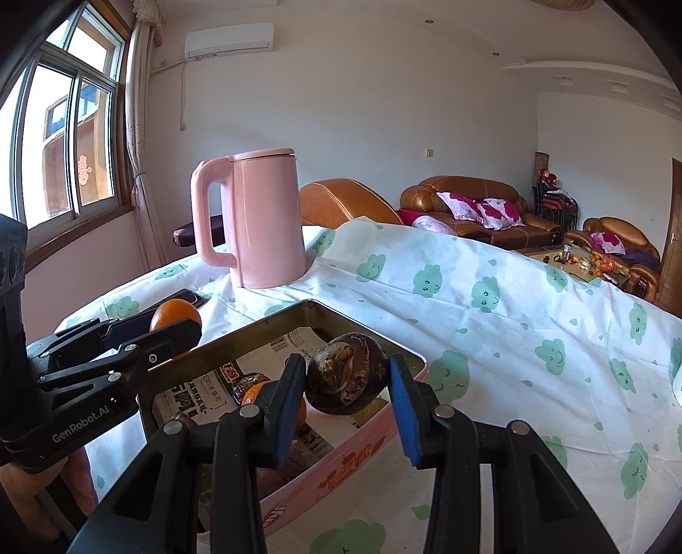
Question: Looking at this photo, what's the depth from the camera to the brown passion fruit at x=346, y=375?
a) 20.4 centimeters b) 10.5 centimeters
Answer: b)

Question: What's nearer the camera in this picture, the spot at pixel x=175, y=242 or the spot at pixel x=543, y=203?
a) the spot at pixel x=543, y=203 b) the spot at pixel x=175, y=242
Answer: b)

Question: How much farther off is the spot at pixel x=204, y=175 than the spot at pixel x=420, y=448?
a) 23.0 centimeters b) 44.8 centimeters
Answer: a)

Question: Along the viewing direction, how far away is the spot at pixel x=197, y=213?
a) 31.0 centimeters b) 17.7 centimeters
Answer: a)

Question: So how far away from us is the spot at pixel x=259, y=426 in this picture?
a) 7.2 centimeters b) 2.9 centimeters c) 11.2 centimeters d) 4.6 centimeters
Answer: a)

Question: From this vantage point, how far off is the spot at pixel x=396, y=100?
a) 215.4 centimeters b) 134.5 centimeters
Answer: a)

